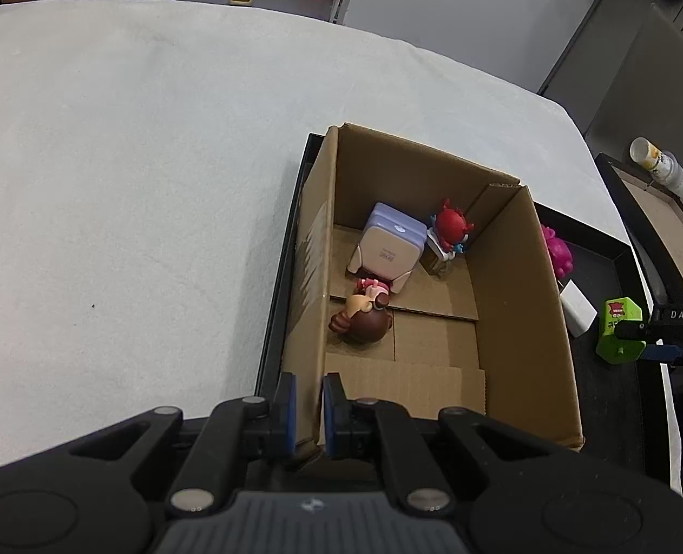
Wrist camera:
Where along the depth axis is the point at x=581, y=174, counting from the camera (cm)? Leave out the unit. 54.4
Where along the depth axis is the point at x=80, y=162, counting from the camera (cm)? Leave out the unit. 30.4
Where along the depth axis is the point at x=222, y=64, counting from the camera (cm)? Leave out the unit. 44.2
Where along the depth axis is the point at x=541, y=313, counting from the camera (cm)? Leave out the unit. 24.3
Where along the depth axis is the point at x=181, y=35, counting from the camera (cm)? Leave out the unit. 46.7
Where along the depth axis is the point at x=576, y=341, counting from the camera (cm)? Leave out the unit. 35.1
